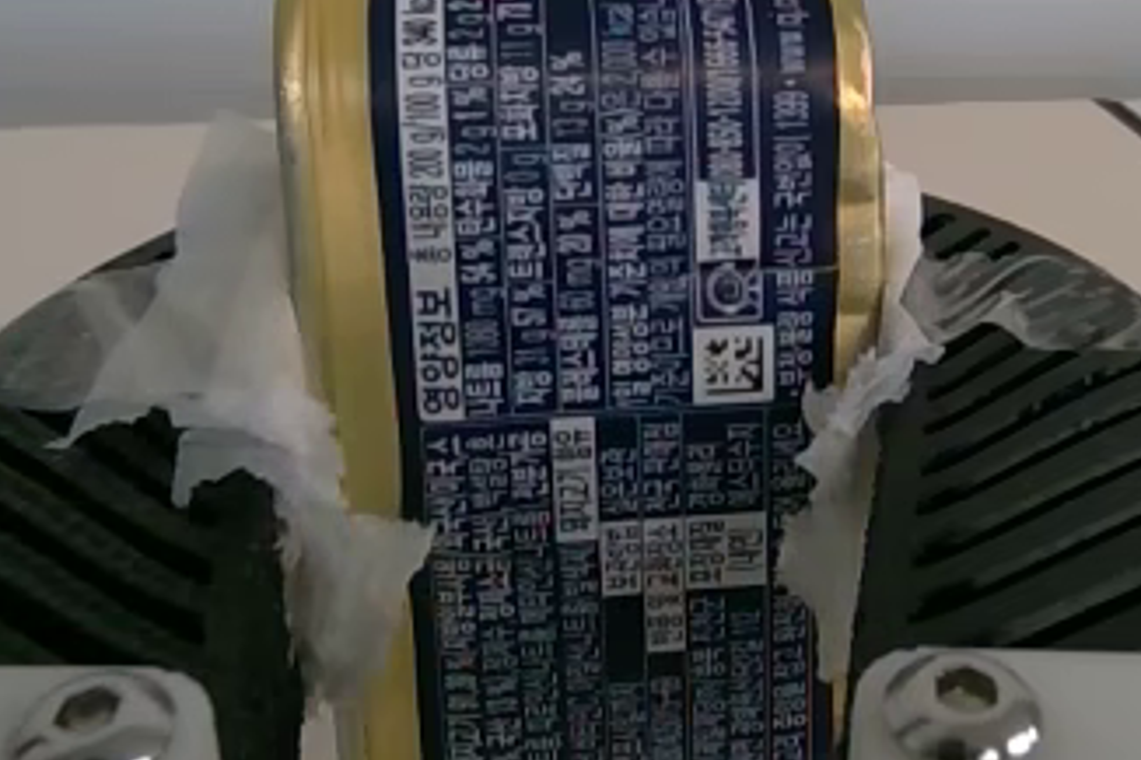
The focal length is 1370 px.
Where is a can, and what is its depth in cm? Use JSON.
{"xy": [579, 159], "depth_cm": 10.3}
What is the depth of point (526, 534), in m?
0.109
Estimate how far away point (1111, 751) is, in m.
0.066
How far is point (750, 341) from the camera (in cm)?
10.8
